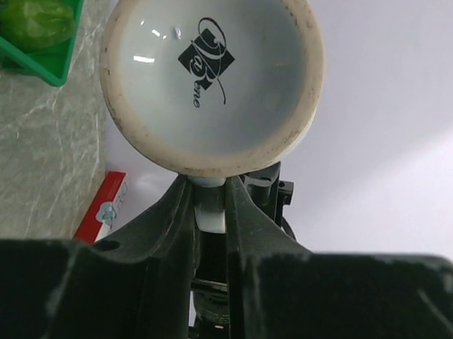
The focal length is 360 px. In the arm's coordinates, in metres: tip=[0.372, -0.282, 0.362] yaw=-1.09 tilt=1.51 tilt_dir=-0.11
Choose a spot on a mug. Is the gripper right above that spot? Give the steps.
Mug: at (212, 53)
Going straight down, the gripper lands: left of the picture
Offset right in the picture: about -0.044 m (measured in the arm's xy plane; from this camera angle, the point appears right of the landing spot)
Offset up in the picture: about 0.039 m
Picture right, in the arm's axes = (cos(yaw), sin(yaw)) = (cos(-1.09), sin(-1.09)) = (0.462, -0.887)
Picture up, in the arm's axes = (-sin(yaw), cos(yaw)) = (0.887, 0.462)
Move = offset right * picture right + offset up * picture up = -0.044 * (0.462, -0.887) + 0.039 * (0.887, 0.462) = (0.014, 0.057) m
Goal = tip + move = (0.372, -0.282) + (0.014, 0.057) = (0.386, -0.225) m
Distance to move = sqrt(0.014^2 + 0.057^2) = 0.059 m
Lined up (within 0.02 m)? 0.059 >= 0.02, so no
